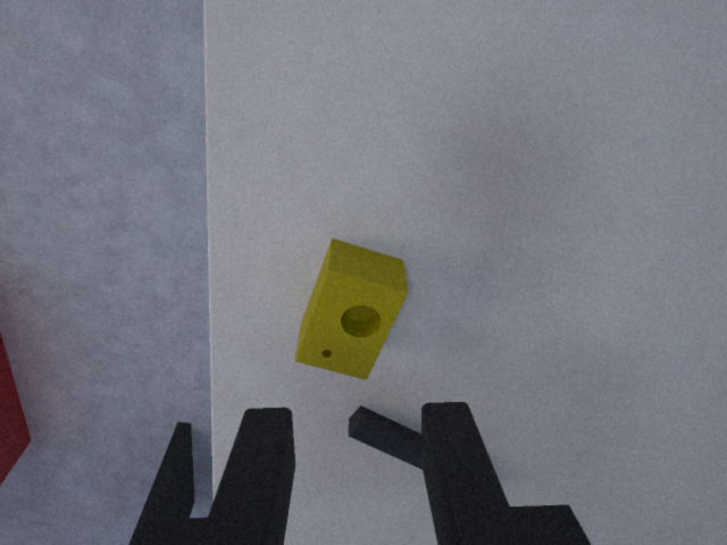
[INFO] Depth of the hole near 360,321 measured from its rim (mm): 16
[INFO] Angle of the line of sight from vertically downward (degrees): 31
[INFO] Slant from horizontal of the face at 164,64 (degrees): 0
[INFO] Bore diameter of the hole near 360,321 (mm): 22
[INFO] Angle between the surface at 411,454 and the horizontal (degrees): 1
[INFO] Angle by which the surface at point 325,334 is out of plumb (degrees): 90
